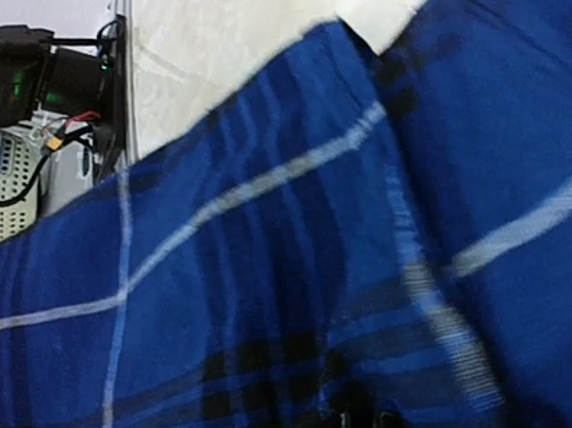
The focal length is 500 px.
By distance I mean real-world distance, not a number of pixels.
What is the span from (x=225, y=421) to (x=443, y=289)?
0.059 metres

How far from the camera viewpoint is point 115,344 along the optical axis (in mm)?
138

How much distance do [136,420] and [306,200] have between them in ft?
0.243

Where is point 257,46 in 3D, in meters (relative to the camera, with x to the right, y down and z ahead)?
(-0.015, -0.080, 0.229)

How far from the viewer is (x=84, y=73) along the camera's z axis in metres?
0.422

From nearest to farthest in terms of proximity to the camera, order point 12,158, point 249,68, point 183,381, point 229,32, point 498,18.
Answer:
1. point 498,18
2. point 183,381
3. point 249,68
4. point 229,32
5. point 12,158

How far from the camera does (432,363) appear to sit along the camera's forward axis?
82mm

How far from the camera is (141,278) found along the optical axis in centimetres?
13.9

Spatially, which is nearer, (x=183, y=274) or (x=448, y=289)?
(x=448, y=289)

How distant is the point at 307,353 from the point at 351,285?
0.019 metres

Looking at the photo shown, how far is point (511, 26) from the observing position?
0.305 ft

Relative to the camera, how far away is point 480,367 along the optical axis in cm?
7.7

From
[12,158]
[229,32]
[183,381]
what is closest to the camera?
[183,381]

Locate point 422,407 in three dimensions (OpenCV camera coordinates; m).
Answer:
(0.023, 0.034, 0.080)

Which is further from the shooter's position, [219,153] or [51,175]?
[51,175]

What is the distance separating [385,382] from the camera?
8.8 cm

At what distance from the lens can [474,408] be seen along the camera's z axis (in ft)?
0.243

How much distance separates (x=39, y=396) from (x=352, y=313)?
4.35 inches

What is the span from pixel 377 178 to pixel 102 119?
0.384m

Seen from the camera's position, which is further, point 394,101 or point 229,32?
point 229,32

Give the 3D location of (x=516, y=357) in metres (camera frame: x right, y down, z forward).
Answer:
(0.038, 0.025, 0.075)

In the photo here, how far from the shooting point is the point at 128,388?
0.422ft
